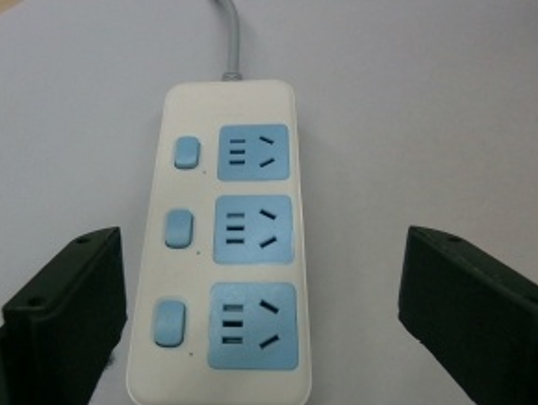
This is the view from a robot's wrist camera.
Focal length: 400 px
**Placing a thin print of this photo face up on a lightbox and looking down, which side would the blue switch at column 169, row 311 appear on: right or left?**
left

**Would turning the camera right reduce the error in centring the blue switch?**
no

